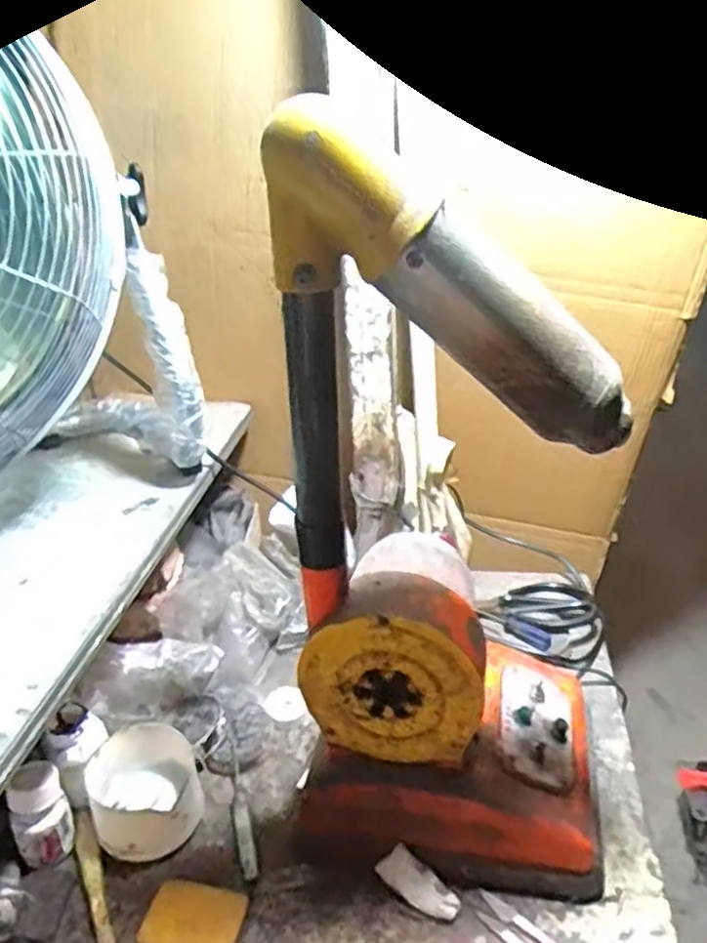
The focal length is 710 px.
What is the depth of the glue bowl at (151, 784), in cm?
60.0
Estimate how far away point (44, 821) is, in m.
0.553
